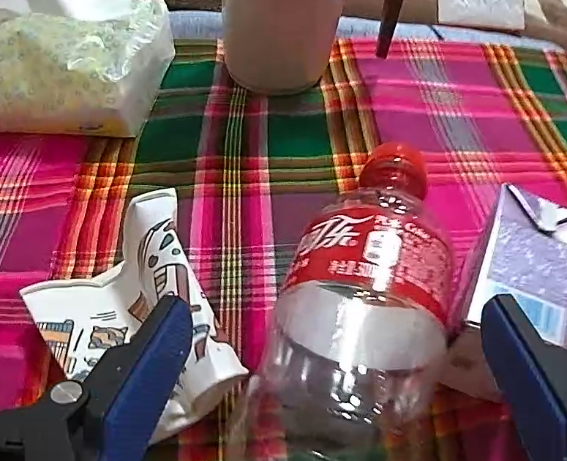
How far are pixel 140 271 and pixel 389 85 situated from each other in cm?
21.5

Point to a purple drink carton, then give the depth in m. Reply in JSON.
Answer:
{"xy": [524, 277], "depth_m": 0.137}

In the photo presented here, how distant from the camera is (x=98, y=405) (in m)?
0.08

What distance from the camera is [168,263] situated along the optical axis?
0.15m

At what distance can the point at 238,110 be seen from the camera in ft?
0.90

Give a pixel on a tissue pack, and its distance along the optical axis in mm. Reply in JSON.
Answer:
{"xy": [63, 58], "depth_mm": 216}

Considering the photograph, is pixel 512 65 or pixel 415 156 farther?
pixel 512 65

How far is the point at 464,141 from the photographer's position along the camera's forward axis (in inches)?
10.40

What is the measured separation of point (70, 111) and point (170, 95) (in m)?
0.07

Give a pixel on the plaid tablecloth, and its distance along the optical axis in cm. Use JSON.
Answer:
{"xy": [442, 109], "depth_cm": 28.3}

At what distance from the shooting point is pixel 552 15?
22.83 inches

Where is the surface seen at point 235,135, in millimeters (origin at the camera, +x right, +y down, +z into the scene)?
(-29, -55, 259)

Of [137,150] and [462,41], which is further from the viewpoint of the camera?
[462,41]

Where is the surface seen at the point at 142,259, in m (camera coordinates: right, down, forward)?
(-0.052, 0.011, 0.160)

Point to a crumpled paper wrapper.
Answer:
[136,313]

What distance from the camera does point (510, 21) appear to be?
14.32 inches

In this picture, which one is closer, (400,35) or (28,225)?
(28,225)

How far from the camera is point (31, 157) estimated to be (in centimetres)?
23.9

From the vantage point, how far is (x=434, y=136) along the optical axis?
265mm

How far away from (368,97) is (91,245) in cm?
19.3

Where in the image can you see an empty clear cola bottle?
(348, 336)

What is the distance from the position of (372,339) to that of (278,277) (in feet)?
0.27
